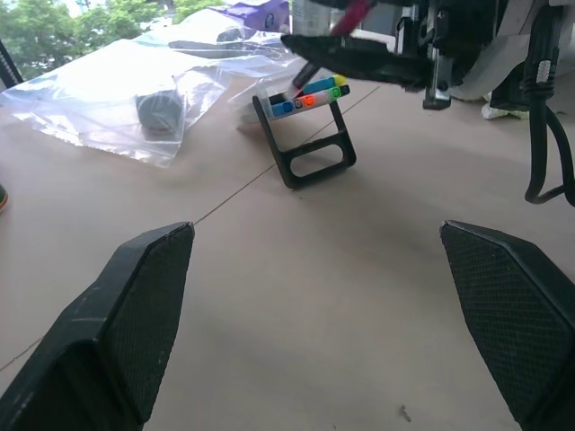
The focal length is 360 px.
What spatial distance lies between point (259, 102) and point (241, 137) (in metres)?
0.076

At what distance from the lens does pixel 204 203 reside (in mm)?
325

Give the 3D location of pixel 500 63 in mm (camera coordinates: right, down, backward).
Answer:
(111, -81, -181)

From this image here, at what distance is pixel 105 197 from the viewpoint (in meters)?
0.334

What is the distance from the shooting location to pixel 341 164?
1.156 feet

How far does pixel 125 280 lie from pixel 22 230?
311 millimetres

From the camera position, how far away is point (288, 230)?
297mm

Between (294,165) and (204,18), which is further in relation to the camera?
(204,18)

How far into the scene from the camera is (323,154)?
380 mm

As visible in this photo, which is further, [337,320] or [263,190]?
[263,190]

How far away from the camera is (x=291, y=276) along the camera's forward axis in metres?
0.259

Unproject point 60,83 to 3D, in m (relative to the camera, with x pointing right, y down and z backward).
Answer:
(-0.337, -0.197, -0.509)

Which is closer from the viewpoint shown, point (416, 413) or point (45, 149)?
point (416, 413)

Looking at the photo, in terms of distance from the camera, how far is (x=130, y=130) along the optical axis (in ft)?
1.358

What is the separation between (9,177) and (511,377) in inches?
17.97

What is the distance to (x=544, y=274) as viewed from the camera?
6.5cm

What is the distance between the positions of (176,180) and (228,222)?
8.7cm

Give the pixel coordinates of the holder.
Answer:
(312,151)
